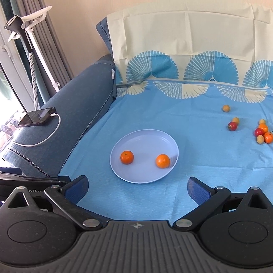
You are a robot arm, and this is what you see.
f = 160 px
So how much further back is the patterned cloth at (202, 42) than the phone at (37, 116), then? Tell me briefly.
Around 11.6 cm, I think.
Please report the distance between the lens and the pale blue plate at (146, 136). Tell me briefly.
Depth: 50.5 cm.
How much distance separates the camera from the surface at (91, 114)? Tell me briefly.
I'd say 60.0 cm.
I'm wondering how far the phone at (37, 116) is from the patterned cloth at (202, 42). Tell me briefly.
About 72.8 cm, straight-line.
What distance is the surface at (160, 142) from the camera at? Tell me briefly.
The surface at (160, 142) sits about 47.8 cm away.
